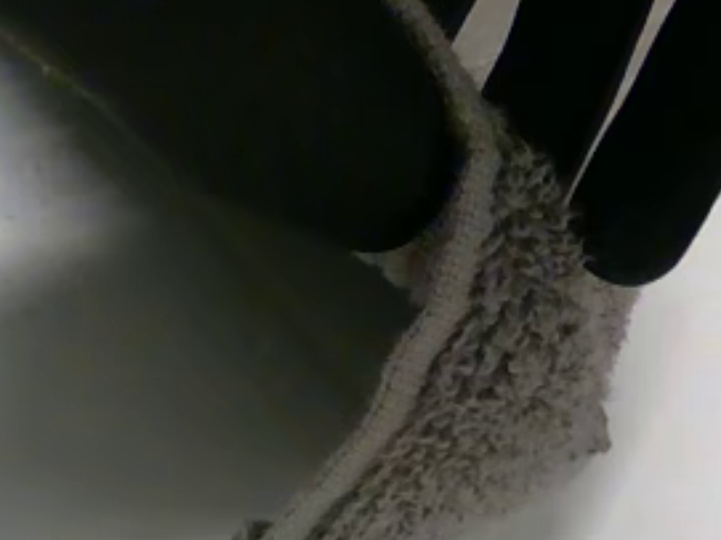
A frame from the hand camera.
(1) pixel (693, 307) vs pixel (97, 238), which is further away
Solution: pixel (693, 307)
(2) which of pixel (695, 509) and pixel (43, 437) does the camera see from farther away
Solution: pixel (695, 509)
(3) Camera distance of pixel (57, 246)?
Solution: 0.180 metres
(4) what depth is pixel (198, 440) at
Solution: 0.170 metres
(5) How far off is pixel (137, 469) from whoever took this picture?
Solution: 0.162 metres
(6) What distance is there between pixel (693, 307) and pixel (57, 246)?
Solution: 0.162 metres
